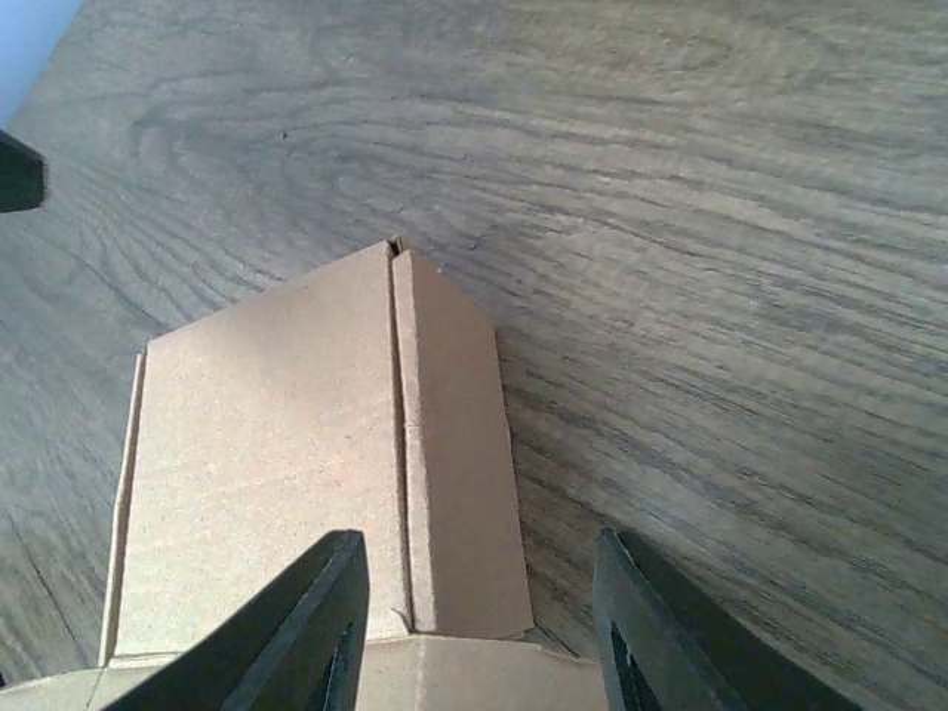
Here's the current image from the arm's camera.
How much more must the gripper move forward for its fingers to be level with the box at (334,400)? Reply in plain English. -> 6.0 cm ahead.
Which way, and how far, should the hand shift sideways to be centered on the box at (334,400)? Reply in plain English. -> From here, 3.8 cm to the left.
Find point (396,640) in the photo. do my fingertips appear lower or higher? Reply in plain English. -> In the photo, the fingertips appear higher than point (396,640).
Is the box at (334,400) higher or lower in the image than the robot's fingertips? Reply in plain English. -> In the image, the box at (334,400) appears higher than the robot's fingertips.
